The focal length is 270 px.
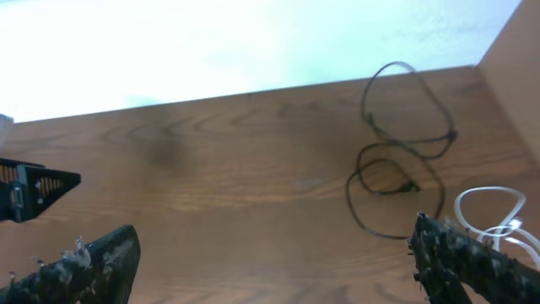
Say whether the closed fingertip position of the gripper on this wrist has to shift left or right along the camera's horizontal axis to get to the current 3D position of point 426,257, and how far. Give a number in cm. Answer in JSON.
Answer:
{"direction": "right", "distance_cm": 5.1}

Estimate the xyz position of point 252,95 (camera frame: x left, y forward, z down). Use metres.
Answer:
(0.044, 0.815, -0.165)

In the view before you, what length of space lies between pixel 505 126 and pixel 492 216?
0.814ft

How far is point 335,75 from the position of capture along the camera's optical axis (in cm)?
77.8

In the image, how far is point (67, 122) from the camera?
858 mm

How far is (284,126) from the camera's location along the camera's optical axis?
0.74 meters

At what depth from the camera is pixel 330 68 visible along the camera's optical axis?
0.76 m

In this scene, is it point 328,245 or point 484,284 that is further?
point 328,245

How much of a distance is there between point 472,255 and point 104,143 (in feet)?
2.95

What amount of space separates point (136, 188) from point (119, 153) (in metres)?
0.14

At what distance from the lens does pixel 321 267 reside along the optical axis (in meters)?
0.55

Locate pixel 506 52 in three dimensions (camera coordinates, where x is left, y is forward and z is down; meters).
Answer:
(-0.587, 0.666, -0.240)

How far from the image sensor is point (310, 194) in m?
0.63

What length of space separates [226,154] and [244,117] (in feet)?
0.40

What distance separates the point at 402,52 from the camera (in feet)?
2.36

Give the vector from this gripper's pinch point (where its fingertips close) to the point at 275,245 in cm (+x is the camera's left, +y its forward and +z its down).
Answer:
(-1.7, 48.6, 16.6)

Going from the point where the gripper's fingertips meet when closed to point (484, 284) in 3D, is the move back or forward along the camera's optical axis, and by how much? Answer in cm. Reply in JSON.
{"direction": "back", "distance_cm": 3.0}

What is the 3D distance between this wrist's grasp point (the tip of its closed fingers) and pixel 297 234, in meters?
0.52

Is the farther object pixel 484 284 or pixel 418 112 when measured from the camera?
pixel 418 112

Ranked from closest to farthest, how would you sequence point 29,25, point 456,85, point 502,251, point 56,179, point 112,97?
point 56,179 < point 502,251 < point 29,25 < point 456,85 < point 112,97

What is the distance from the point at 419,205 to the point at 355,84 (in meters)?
0.37

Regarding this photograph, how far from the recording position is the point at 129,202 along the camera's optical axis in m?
0.68

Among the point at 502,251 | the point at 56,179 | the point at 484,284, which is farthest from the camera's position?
the point at 502,251

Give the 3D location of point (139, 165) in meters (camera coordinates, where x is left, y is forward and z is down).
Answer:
(0.345, 0.737, 0.039)

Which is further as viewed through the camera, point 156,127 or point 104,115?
point 104,115

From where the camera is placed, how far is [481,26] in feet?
2.18

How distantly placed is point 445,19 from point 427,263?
75.3cm
